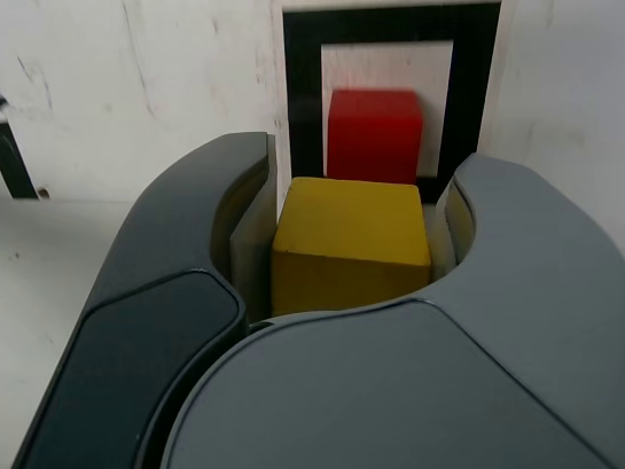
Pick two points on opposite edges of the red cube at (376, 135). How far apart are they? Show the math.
Real span ~ 3.7 cm
Edges: (328, 132), (420, 138)
Apparent span = sqrt((420 - 328)**2 + (138 - 132)**2) = 92 px
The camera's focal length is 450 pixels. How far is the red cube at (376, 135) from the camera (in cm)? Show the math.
Distance from the camera = focal length * real span / apparent span = 450 * 3.7 / 92 = 18.1 cm
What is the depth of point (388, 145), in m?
0.186
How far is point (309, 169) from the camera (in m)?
0.253
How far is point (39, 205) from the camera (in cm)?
29.9
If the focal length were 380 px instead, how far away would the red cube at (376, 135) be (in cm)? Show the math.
Distance from the camera = focal length * real span / apparent span = 380 * 3.7 / 92 = 15.3 cm
